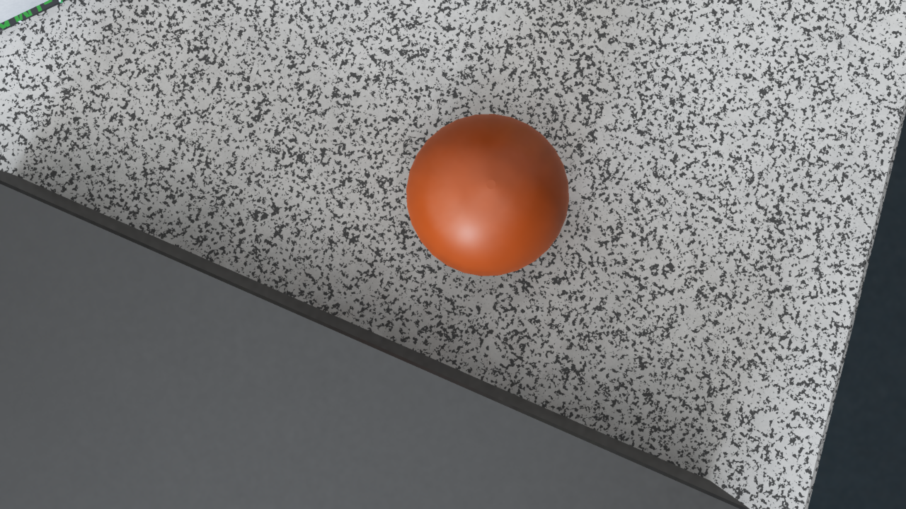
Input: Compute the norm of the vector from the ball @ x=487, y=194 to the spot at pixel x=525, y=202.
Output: 1.0 cm
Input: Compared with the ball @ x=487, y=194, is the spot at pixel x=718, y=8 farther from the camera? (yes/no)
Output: Yes
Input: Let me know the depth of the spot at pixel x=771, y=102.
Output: 25.8 cm
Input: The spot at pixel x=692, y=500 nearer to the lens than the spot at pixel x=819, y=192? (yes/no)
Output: Yes
